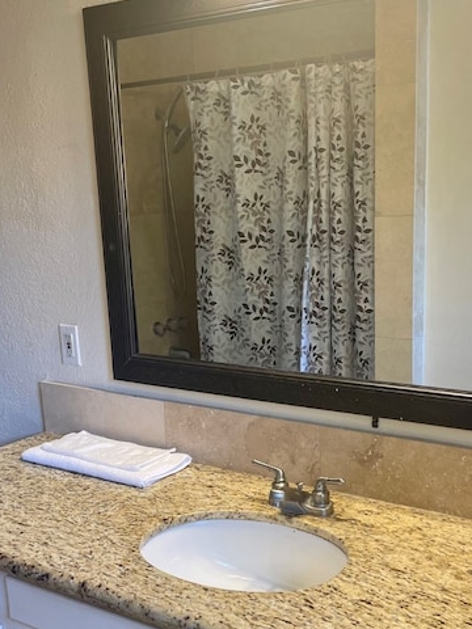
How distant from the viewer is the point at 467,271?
5.24 ft

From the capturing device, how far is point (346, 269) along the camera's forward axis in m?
1.75

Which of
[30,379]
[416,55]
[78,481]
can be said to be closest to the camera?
[416,55]

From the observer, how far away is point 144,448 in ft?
6.68

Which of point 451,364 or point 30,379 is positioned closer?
point 451,364

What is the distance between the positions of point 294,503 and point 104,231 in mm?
847

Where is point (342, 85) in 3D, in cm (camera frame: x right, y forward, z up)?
(21, 169, 46)

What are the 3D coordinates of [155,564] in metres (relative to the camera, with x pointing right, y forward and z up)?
(-0.16, 1.60, -0.50)

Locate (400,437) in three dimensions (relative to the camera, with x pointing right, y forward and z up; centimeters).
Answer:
(34, 171, -26)

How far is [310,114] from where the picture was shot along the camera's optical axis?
1745 mm

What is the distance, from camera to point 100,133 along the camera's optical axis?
2023mm

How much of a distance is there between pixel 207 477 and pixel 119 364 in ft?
1.33

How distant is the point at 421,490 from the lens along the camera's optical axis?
1.68 meters

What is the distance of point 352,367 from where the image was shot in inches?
69.2

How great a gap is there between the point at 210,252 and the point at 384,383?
521 mm

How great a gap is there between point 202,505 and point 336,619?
1.72 feet

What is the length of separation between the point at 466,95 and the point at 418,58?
122mm

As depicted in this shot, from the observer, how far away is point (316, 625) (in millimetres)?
1248

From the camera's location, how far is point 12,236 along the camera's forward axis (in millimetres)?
2281

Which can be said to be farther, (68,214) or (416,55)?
(68,214)

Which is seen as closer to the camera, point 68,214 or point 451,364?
point 451,364

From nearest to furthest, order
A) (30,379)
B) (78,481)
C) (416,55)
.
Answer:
(416,55) < (78,481) < (30,379)

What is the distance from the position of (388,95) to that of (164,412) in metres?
0.92
